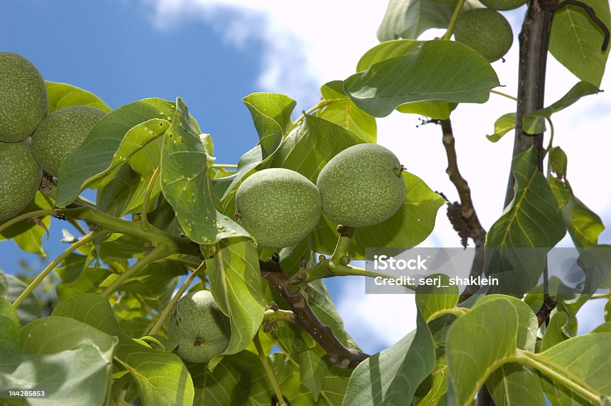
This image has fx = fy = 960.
(1) Is the green walnut at column 361, row 185 small enough across to fit a 1 in opening?
Solution: No
(2) Please work out how wide the green leaf at column 383, row 234 is. [inches] Roughly is fine. Just the number.
Solution: 3
(3) How much distance separates the camera from the green leaf at column 383, row 234, in inches? Roughly is fine. Just the number.
Solution: 22
(4) Measure how far the leaf stem at column 52, row 267 and the green walnut at column 361, row 185 are from each other. [inches] Roughly is fine. Just the number.
Solution: 7
